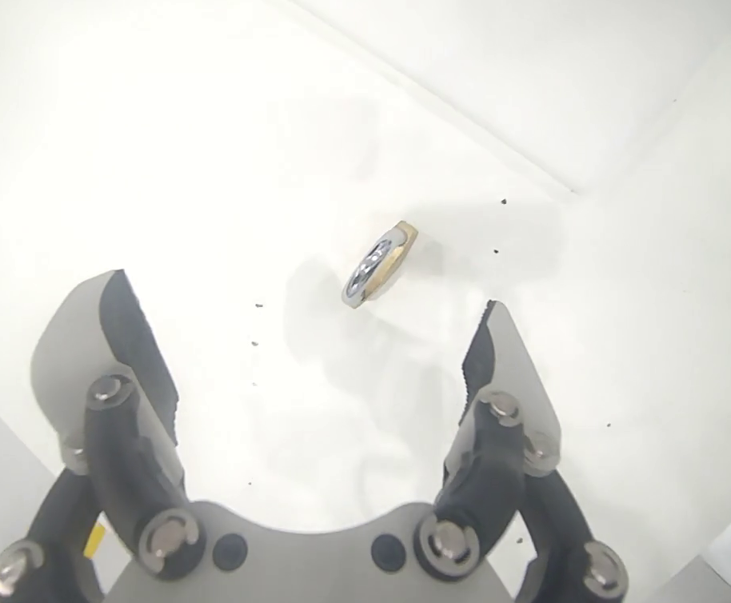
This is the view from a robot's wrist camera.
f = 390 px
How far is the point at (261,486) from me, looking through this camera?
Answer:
23.4 cm.
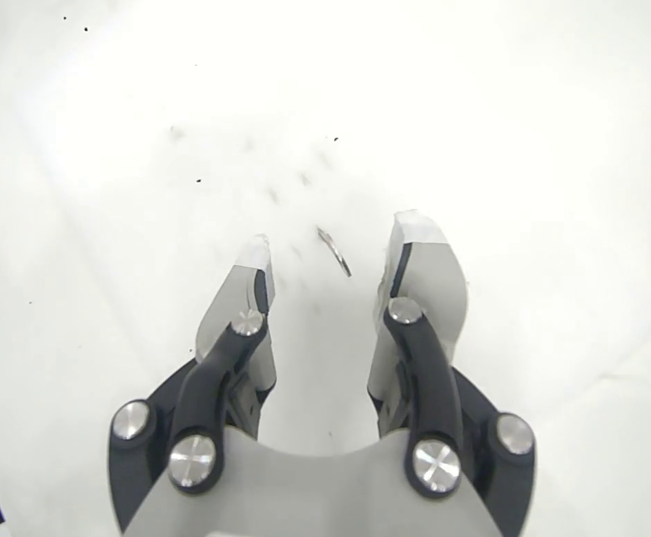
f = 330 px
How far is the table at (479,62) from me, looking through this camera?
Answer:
15.3 cm.
